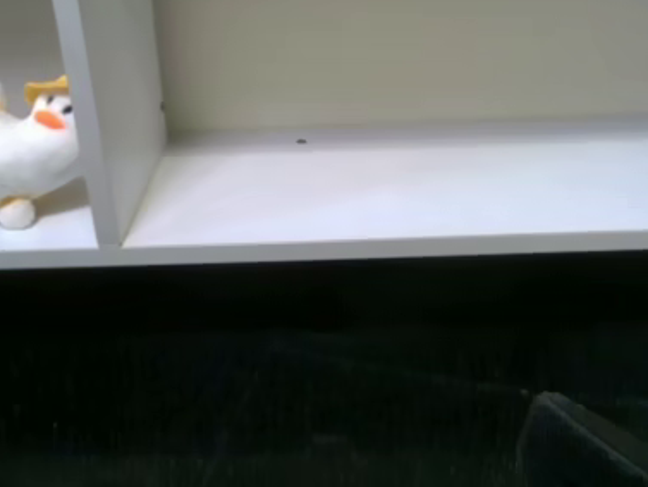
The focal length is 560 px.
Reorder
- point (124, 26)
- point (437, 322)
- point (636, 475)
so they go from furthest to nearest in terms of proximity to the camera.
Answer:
point (437, 322), point (124, 26), point (636, 475)

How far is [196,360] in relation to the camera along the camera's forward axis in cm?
35.5

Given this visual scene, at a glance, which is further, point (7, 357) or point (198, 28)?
point (198, 28)

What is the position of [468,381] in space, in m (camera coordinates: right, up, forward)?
(0.084, -0.081, 0.348)

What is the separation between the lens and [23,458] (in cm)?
28.6

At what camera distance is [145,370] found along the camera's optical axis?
346 mm

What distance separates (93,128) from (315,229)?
134 millimetres

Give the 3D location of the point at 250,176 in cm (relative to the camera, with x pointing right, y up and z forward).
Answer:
(-5.3, 4.8, 39.7)

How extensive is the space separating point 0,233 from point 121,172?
0.272 feet

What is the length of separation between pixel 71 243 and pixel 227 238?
0.299 ft

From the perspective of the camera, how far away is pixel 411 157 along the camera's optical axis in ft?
1.387

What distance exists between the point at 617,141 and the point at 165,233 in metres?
0.343

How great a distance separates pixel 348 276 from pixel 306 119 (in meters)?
0.142

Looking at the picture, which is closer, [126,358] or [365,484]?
[365,484]

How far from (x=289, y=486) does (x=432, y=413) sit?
0.092 m

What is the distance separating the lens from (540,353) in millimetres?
370

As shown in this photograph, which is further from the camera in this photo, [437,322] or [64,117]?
[437,322]

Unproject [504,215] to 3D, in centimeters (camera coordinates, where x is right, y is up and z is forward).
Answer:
(10.4, 1.6, 34.5)

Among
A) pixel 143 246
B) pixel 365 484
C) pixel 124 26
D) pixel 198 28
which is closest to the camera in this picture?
pixel 365 484

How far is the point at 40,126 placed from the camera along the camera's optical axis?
0.315m

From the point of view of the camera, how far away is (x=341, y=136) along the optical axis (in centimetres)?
45.9

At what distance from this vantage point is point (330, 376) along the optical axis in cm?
34.8

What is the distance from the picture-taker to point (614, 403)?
0.337 metres
